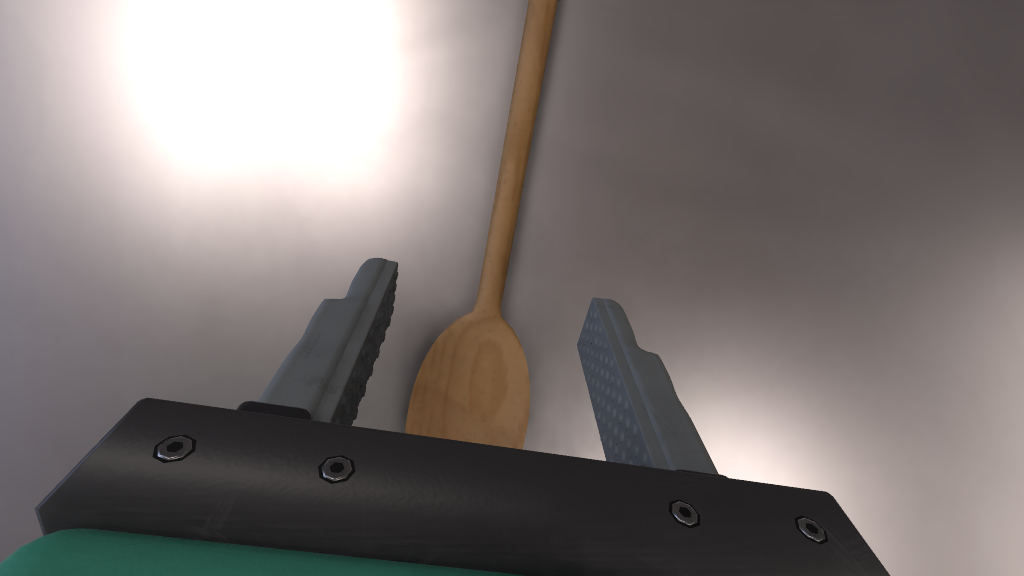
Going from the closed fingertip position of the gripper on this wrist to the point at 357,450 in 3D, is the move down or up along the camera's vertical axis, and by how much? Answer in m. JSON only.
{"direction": "down", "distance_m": 0.018}

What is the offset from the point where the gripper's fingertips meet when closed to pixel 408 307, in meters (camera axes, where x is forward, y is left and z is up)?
(0.042, 0.037, -0.002)

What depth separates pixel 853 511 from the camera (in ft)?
0.759

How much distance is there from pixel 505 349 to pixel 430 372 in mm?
32

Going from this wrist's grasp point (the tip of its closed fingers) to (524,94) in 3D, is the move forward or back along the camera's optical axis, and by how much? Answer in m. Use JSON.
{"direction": "forward", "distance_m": 0.036}

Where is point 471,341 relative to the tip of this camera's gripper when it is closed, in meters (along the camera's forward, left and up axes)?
(0.039, 0.010, -0.016)

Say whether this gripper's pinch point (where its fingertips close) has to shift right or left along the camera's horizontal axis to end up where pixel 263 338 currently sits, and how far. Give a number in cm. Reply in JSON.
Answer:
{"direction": "left", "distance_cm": 9.3}

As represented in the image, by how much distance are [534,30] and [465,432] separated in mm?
167

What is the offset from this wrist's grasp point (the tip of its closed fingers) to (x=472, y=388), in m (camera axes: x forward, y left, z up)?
(0.040, 0.010, -0.036)

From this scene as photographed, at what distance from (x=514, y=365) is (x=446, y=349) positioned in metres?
0.028

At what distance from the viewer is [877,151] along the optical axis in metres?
0.234

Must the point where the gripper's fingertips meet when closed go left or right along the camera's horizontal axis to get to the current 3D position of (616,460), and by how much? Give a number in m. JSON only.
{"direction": "right", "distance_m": 0.032}

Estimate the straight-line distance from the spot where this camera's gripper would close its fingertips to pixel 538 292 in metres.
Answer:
0.052

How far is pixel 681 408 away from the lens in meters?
0.118

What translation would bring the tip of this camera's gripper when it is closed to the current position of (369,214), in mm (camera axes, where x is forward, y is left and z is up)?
(41, 52, 36)

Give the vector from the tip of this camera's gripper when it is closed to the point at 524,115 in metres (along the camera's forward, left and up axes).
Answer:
(0.036, -0.012, 0.075)

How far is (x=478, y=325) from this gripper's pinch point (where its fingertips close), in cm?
3.9

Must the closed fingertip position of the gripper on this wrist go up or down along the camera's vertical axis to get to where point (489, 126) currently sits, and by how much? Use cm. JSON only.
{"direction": "up", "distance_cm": 7.5}

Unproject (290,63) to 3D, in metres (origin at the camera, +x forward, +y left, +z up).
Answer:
(0.202, 0.090, 0.091)

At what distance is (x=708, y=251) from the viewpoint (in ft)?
0.733
